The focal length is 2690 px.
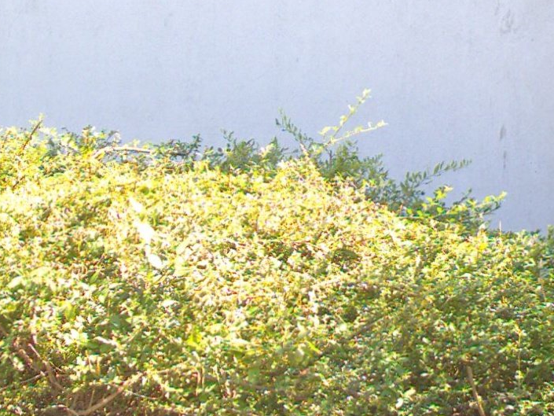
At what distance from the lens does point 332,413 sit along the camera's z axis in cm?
496

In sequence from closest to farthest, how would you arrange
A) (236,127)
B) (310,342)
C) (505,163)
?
1. (310,342)
2. (505,163)
3. (236,127)

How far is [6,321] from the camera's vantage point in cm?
526

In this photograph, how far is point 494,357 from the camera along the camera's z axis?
5.24m

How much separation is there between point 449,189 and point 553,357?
1149 mm

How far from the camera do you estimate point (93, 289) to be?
5.24 m

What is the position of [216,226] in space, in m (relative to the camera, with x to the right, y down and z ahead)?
(-0.13, 0.04, 5.55)

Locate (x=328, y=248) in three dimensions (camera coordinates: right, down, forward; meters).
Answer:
(0.10, 0.08, 5.47)

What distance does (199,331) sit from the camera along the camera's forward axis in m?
5.11

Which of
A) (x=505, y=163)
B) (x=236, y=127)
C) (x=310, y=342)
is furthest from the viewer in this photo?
(x=236, y=127)

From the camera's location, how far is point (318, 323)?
511 cm

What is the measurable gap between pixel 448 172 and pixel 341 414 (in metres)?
2.82

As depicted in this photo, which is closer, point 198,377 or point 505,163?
point 198,377

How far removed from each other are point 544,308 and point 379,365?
14.4 inches

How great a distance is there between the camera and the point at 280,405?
4944 mm

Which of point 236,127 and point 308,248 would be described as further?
point 236,127

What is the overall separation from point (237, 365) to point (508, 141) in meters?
2.63

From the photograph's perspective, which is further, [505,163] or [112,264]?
[505,163]

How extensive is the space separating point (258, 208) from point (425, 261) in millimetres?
651

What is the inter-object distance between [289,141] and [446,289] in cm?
255

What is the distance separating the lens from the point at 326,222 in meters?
5.60

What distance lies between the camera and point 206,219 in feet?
18.7

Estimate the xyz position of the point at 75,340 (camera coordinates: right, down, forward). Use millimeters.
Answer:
(-383, 250, 5126)
